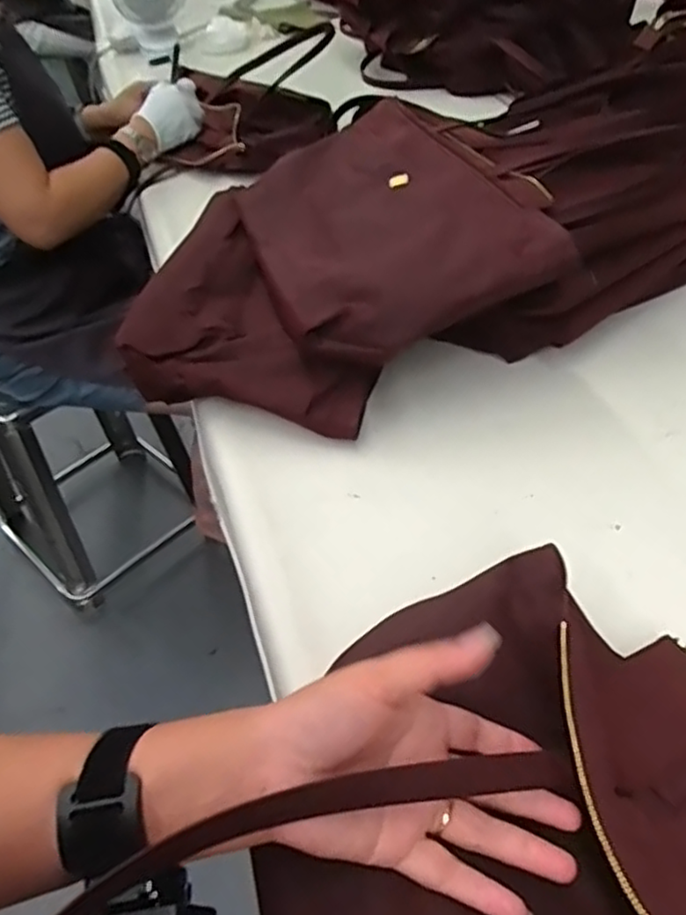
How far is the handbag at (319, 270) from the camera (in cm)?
66.3
